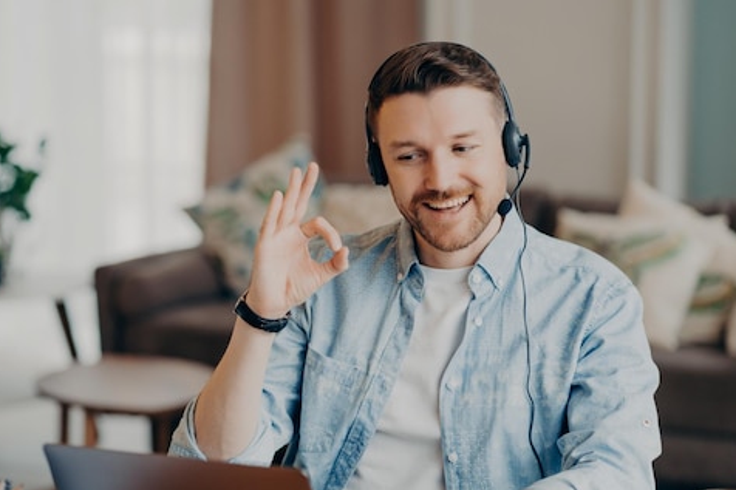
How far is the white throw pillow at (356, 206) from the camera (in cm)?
561.9
